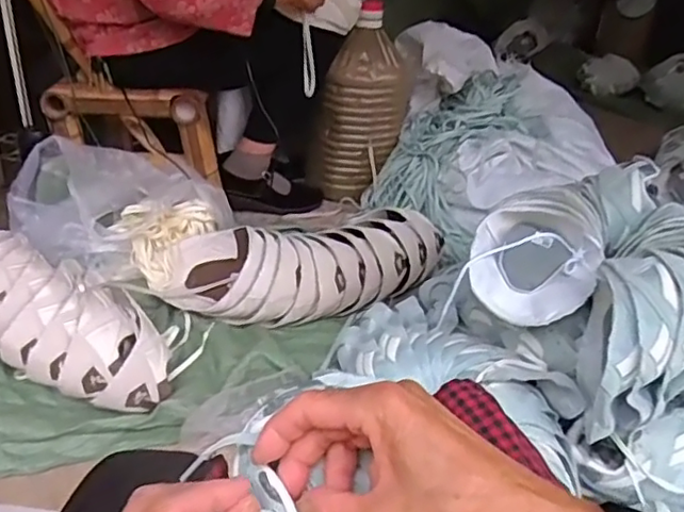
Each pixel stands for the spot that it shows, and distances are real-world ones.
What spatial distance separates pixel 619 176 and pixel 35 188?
97.5cm

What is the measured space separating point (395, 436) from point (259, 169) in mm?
1028

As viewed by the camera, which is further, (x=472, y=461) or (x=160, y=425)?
(x=160, y=425)

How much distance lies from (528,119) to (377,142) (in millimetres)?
348

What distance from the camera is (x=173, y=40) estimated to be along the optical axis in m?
1.055

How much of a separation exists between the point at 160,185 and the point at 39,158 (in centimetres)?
21.1

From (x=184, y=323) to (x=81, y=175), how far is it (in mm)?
335

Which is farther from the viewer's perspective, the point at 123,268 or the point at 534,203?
the point at 123,268

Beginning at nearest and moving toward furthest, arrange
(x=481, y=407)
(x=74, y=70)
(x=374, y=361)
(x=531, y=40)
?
(x=481, y=407) → (x=374, y=361) → (x=74, y=70) → (x=531, y=40)

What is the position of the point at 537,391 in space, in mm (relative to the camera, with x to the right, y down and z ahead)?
(258, 179, 852)

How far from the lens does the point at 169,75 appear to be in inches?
43.48

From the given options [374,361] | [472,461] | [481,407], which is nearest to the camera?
[472,461]

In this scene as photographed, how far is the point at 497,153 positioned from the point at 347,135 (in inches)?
12.07

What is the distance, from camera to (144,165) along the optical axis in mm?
1119

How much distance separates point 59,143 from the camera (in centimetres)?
106.7

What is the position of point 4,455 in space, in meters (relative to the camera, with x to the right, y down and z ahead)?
(-0.441, 0.260, 0.818)

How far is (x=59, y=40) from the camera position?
3.509ft

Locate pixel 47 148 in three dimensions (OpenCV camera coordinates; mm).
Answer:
(-514, -188, 1090)

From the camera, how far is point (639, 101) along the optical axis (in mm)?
2139

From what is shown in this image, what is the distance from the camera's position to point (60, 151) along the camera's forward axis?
1.081 meters

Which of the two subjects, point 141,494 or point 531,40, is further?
point 531,40

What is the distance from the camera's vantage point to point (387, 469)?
1.013 ft

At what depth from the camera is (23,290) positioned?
2.819 ft
